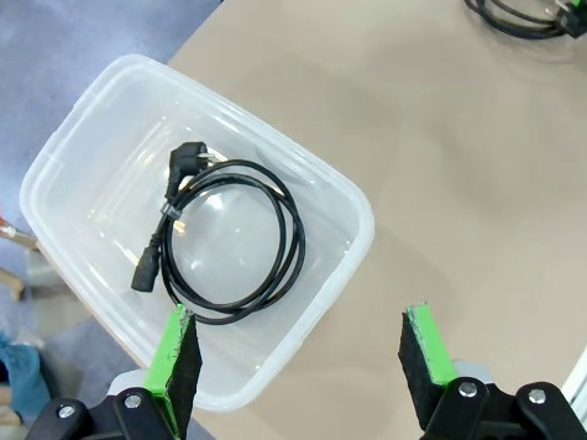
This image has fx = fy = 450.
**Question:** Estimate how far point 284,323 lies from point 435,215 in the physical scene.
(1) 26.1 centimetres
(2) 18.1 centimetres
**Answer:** 2

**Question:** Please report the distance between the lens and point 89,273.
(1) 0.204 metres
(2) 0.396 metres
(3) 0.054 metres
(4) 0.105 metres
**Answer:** 2

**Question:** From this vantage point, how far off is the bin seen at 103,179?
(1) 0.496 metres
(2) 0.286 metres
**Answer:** 1

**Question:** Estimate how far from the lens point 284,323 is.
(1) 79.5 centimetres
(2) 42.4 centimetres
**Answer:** 2

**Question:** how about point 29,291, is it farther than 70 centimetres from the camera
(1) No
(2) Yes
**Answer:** 2

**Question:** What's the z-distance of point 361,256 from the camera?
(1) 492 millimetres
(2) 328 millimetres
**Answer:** 2

